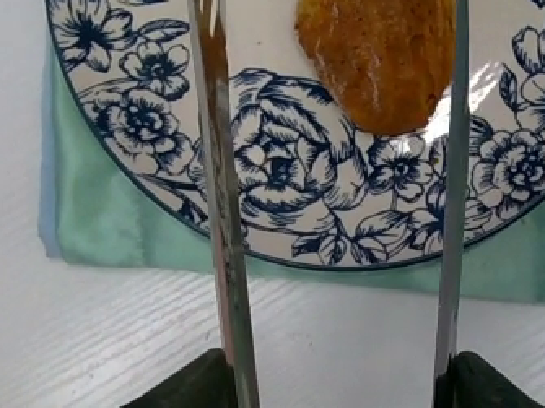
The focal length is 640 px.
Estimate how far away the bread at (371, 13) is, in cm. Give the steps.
Physical size ≈ 5.6 cm
Endpoints: (296, 13), (453, 13)
Size in pixels = 453 - 296 = 157 px
Depth = focal length · physical size / size in pixels = 640 · 5.6 / 157 = 22.8 cm
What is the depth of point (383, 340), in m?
0.254
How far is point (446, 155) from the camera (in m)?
0.239
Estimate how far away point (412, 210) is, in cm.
23.7
